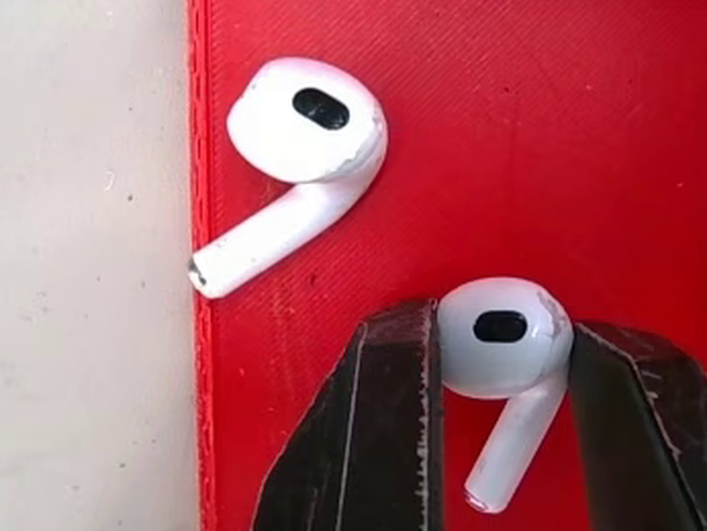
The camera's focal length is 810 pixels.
Q1. In this image, which is closer: point column 383, row 480 or point column 513, row 438?
A1. point column 383, row 480

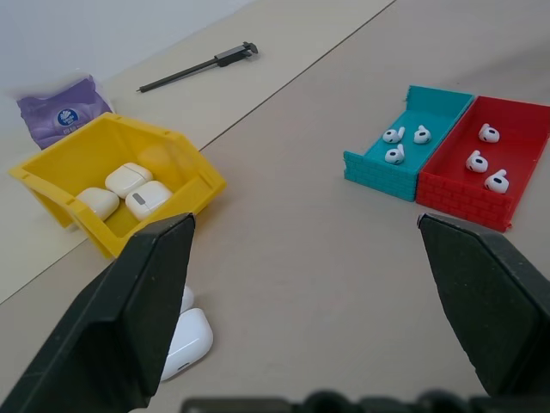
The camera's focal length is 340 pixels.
Q2. In this image, which is closer: point column 305, row 95 or point column 167, row 302?
A2. point column 167, row 302

